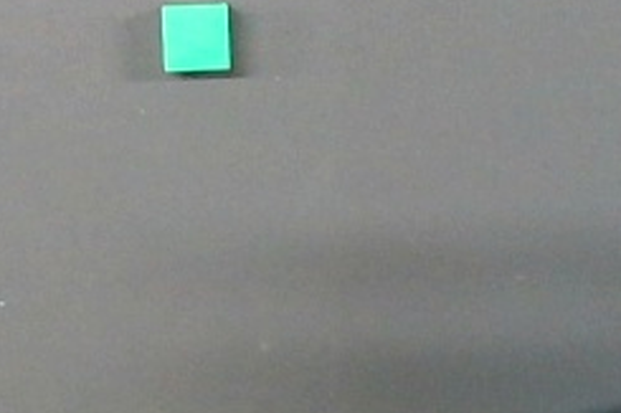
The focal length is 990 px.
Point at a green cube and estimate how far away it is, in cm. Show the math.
Position in the image: (196, 31)
Endpoints: (197, 3), (197, 72)
Apparent size = 72 - 3 = 69 px
True size ≈ 3.7 cm
Distance from the camera = focal length * true size / apparent size = 990 * 3.7 / 69 = 53.1 cm
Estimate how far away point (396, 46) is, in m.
0.554
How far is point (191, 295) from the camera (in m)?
0.581
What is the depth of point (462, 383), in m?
0.587
